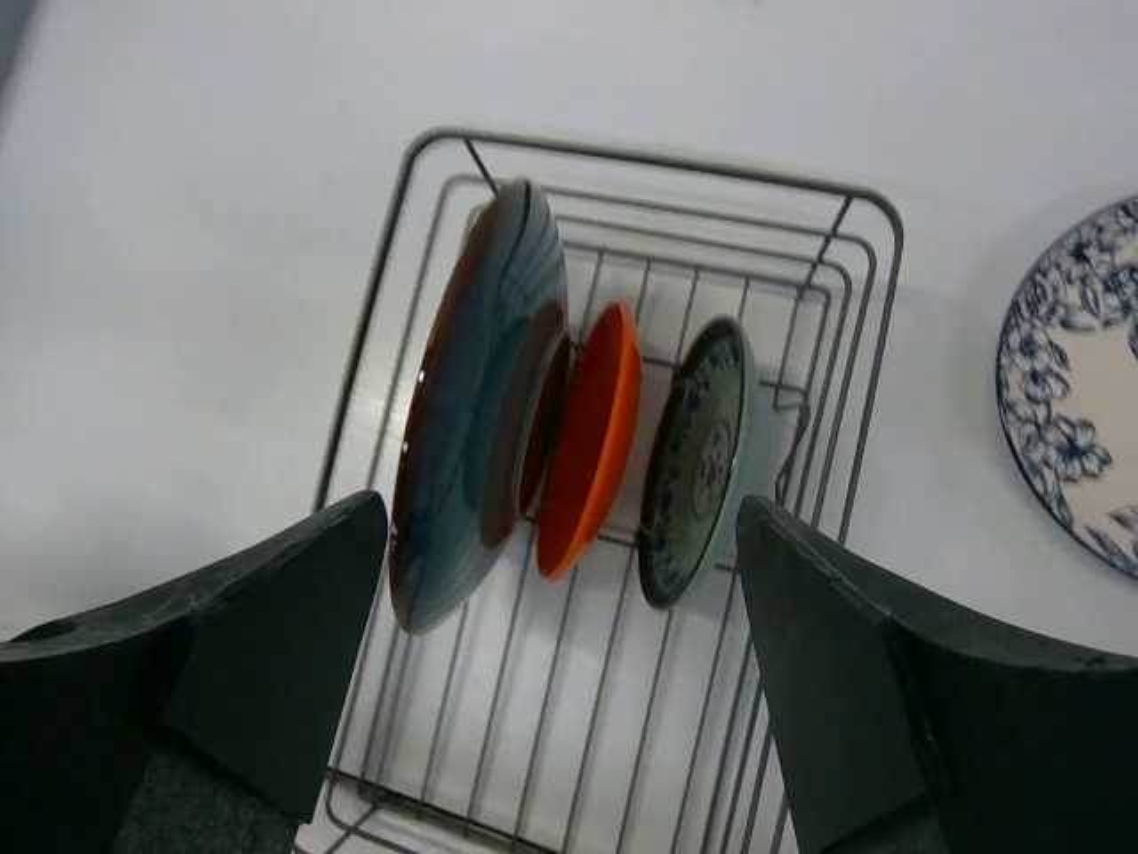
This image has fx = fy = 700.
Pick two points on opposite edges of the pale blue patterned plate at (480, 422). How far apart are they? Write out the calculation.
True span ≈ 18.2 cm
Opposite edges: (434, 624), (535, 185)
Apparent span = √((535 - 434)² + (624 - 185)²) = 450 px
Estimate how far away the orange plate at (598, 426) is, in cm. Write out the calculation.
True span ≈ 13.2 cm
Opposite edges: (559, 576), (629, 308)
Apparent span = √((629 - 559)² + (576 - 308)²) = 277 px
Depth = focal length · true span / apparent span = 700 · 13.2 / 277 = 33.4 cm
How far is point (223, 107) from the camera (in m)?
0.52
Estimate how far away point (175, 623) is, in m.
0.08
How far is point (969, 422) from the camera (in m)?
0.40
